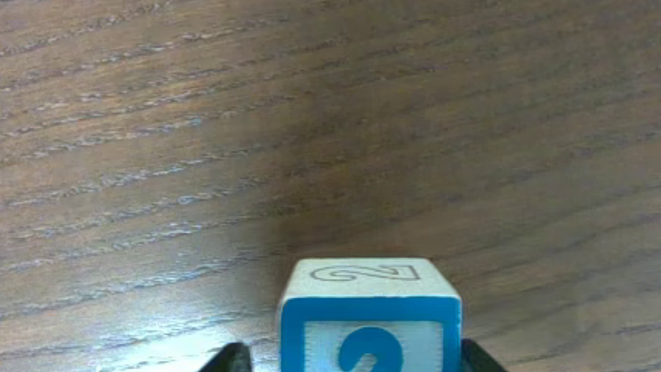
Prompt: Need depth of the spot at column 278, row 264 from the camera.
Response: Roughly 0.111 meters.

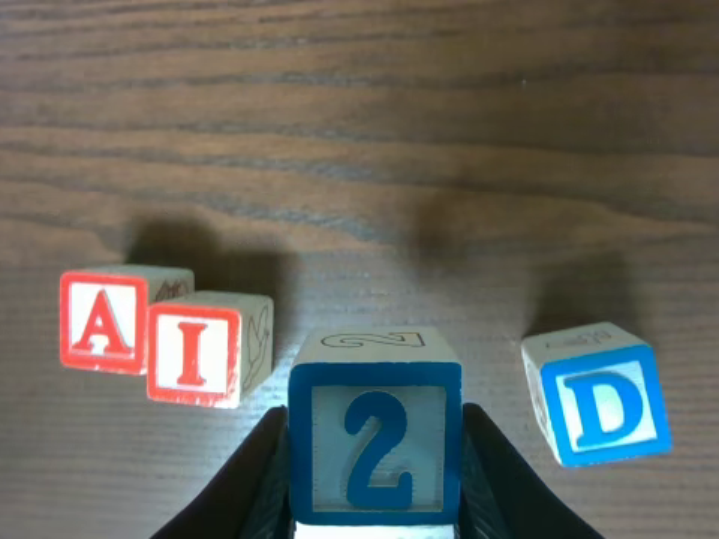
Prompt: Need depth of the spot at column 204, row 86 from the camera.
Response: Roughly 0.170 meters.

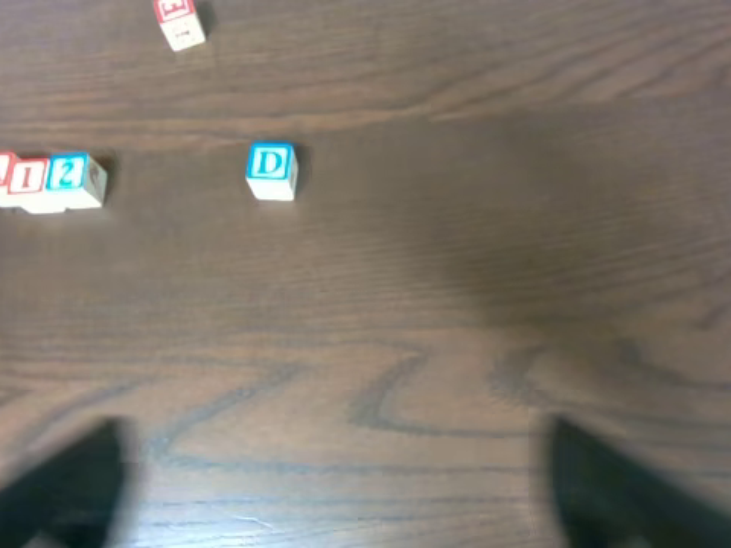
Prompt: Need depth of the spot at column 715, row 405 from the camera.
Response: Roughly 0.318 meters.

